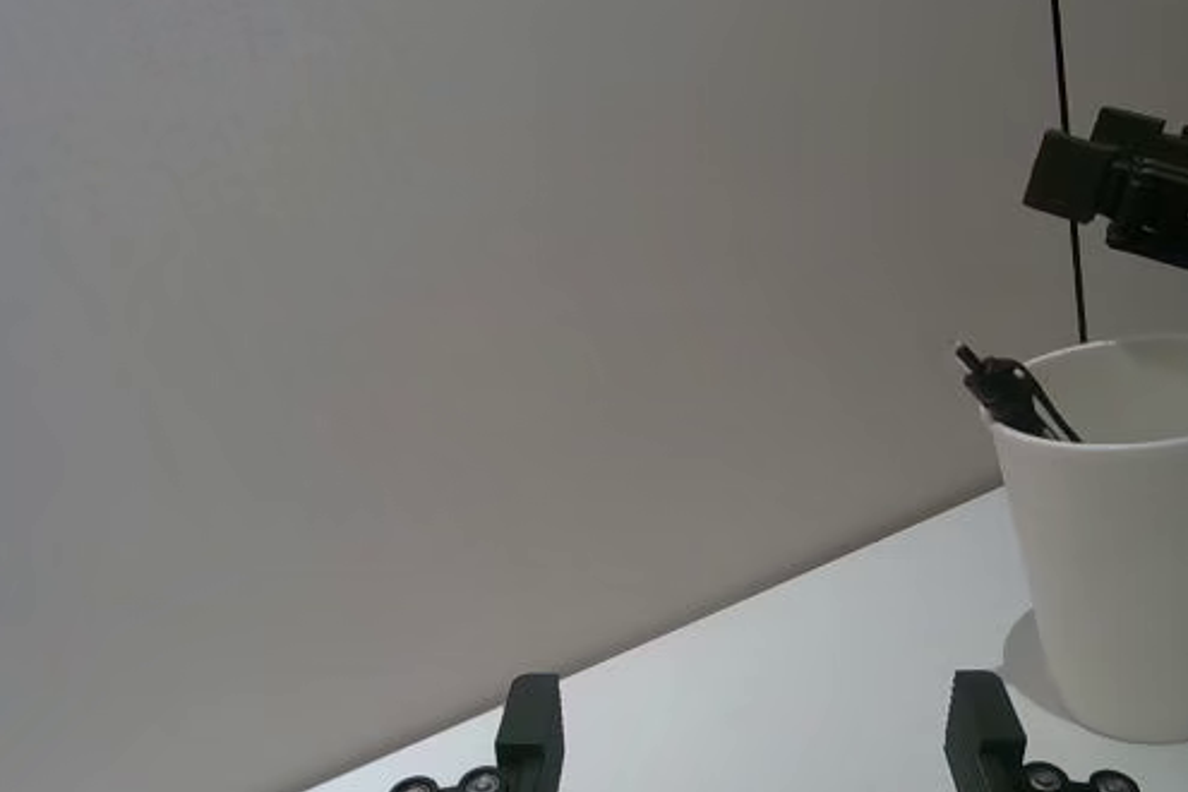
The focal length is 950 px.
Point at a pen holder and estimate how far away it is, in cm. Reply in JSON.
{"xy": [1150, 543], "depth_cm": 26.1}
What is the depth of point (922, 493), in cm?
47.9
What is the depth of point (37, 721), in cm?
34.5
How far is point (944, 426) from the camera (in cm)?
47.0
